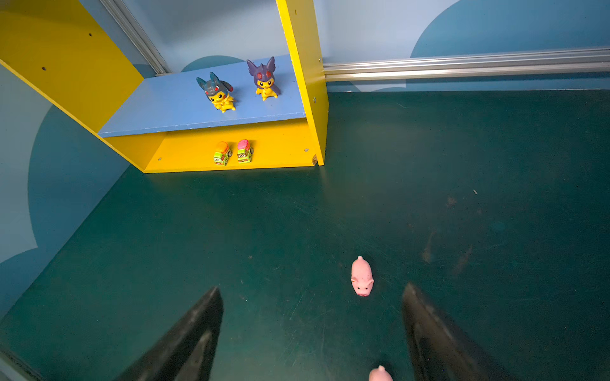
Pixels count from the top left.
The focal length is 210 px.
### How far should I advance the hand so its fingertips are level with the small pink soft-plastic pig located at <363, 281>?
About 16.0 cm.

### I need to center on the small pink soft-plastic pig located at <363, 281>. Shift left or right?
Right.

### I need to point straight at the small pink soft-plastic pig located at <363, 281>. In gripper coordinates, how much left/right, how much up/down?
8.5 cm to the right; 18.3 cm down.

